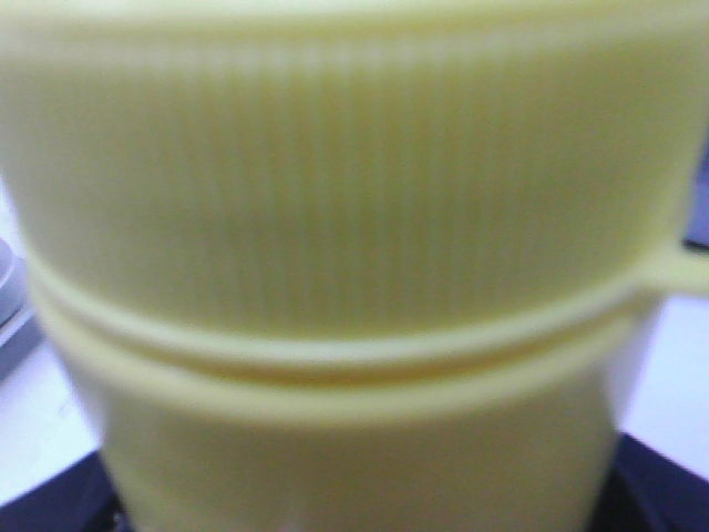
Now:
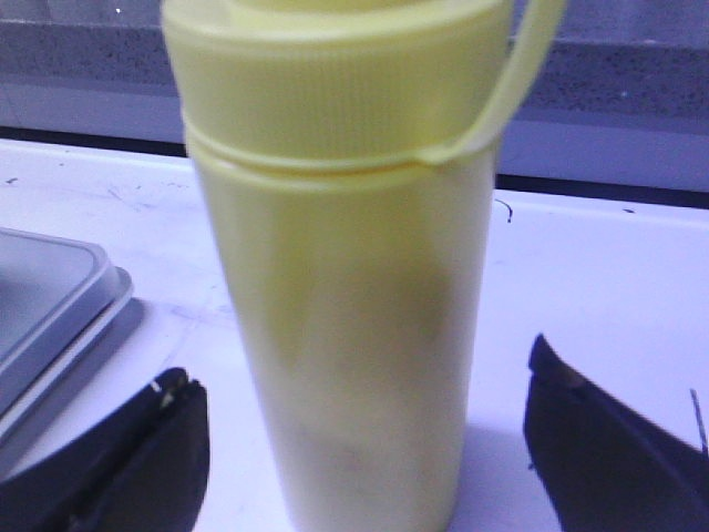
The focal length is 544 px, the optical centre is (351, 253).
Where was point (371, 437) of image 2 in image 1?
out of view
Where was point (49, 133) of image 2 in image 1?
out of view
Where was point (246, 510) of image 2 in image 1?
out of view
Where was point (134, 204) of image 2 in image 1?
hidden
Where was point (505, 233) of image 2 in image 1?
hidden
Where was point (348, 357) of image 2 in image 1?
out of view
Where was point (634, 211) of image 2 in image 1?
hidden
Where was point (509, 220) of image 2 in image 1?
hidden
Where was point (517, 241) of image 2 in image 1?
hidden
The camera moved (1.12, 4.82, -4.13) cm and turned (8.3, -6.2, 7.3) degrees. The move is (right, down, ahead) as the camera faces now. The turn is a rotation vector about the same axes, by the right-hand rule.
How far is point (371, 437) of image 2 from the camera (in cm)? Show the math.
In image 1: out of view, so can't triangulate
Depth by eye ≈ 13.3 cm
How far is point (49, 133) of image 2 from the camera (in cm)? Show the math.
In image 1: out of view, so can't triangulate
Depth by eye ≈ 45.8 cm
